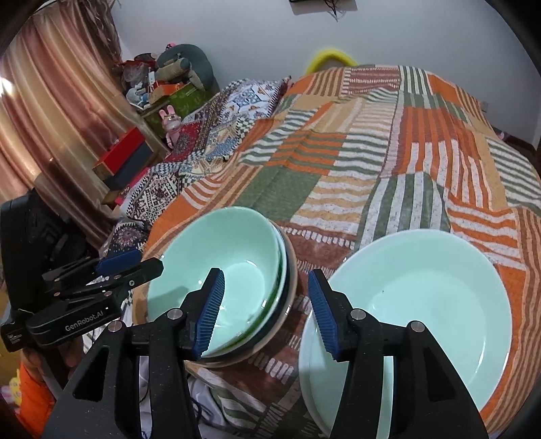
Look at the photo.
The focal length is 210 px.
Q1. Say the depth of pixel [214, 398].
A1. Close to 16.8 centimeters.

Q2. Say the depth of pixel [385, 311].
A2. Close to 13.8 centimeters.

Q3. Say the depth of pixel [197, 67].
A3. Close to 117.1 centimeters.

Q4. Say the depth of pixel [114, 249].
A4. Close to 51.9 centimeters.

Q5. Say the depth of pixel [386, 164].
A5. Close to 25.8 centimeters.

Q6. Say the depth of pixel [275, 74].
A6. Close to 124.6 centimeters.

